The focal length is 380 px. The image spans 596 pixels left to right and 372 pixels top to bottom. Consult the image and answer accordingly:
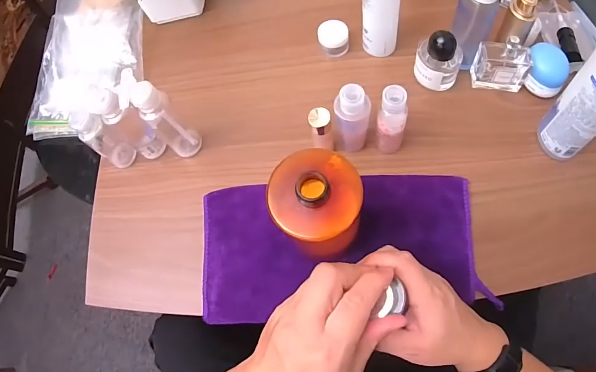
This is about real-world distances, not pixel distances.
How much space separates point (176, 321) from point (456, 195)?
40.4cm

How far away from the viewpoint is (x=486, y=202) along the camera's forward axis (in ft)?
1.240

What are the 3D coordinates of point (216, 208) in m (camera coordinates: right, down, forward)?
(-0.092, 0.027, 0.422)

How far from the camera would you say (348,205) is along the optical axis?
26.3 centimetres

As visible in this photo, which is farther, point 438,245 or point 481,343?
point 438,245

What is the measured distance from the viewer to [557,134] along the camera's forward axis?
35.4 cm

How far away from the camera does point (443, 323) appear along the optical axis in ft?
0.934

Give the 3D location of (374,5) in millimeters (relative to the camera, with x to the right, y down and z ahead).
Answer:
(85, -198, 378)

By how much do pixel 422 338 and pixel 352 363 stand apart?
0.077 metres

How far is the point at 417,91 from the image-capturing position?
44.0cm

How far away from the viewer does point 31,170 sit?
1127 millimetres

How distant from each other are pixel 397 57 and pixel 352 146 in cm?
14.9

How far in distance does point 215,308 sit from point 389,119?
0.870 ft

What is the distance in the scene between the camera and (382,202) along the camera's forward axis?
398mm

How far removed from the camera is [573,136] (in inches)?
12.98

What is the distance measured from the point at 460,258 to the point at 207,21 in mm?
485

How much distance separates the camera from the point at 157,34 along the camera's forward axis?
0.542 metres

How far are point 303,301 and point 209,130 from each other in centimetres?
27.9

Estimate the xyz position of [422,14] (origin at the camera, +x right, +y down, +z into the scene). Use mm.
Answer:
(186, -251, 497)
